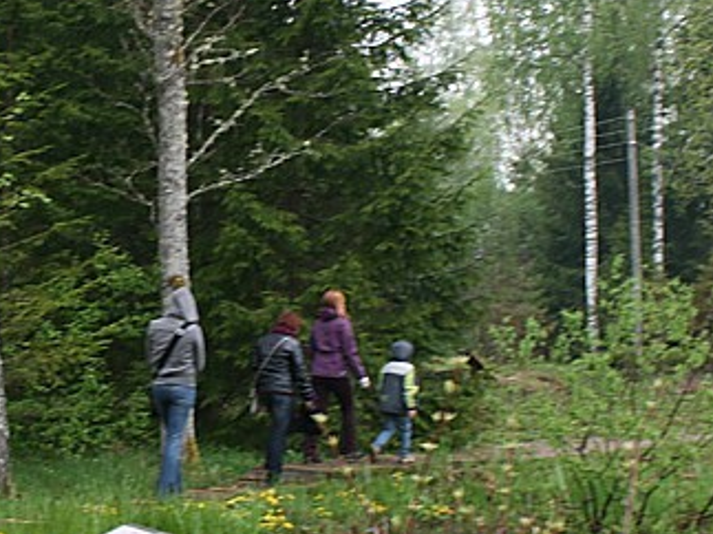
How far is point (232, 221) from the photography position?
14.4 m

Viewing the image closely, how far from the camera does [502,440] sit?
10.1m

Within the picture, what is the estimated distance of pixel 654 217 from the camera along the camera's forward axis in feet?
109

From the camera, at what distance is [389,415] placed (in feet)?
42.8

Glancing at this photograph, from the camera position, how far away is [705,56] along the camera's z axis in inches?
1080

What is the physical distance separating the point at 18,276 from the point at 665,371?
686 cm

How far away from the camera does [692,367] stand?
9.06 m

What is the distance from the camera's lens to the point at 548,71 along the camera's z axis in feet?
113

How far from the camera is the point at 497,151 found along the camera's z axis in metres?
44.5

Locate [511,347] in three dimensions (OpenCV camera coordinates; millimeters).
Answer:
(1162, 608, 10266)

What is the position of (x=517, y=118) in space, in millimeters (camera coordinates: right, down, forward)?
(4758, -4401, 40468)

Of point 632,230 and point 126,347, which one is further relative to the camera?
point 632,230

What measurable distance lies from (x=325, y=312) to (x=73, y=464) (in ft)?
9.80

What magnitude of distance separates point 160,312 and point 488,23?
2318 cm

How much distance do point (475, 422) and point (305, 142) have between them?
3449mm

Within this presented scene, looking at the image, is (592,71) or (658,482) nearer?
(658,482)

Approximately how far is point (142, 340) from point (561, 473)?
6.50 metres

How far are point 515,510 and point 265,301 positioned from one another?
15.4ft

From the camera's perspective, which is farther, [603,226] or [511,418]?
[603,226]

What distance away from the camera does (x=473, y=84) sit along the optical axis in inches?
1845

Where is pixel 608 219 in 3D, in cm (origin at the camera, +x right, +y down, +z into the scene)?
(642, -121, 3494)

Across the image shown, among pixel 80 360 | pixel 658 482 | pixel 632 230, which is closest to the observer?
pixel 658 482

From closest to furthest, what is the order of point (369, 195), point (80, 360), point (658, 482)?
point (658, 482), point (80, 360), point (369, 195)
